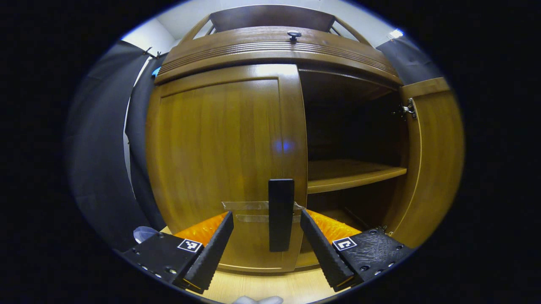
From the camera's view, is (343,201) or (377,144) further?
(343,201)

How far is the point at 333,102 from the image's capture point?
37.1 cm

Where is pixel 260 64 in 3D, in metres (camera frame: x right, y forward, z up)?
(-0.014, 0.166, 0.158)

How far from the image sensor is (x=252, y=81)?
0.16 meters

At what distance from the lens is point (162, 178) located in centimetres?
16.8

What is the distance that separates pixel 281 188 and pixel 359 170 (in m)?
0.20

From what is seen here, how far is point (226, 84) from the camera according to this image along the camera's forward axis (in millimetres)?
162

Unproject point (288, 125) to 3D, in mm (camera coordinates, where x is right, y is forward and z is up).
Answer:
(25, 168, 42)

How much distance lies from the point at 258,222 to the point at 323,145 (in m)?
0.41

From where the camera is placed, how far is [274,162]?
0.17 meters

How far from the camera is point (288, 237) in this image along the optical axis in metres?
0.16

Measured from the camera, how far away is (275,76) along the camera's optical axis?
163 millimetres

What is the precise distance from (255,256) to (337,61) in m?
0.43

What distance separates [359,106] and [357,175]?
0.30 m

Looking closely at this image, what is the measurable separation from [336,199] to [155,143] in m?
0.66

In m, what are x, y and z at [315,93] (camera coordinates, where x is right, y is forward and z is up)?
(0.117, 0.291, 0.173)

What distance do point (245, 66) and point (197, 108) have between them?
10.0cm

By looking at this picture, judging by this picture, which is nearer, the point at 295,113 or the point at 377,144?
the point at 295,113

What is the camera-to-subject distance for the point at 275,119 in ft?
0.55

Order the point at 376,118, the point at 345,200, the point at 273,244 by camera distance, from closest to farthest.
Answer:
1. the point at 273,244
2. the point at 376,118
3. the point at 345,200

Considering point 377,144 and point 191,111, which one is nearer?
point 191,111

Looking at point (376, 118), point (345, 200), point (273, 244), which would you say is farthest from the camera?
point (345, 200)

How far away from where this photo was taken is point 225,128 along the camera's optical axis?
0.17 m
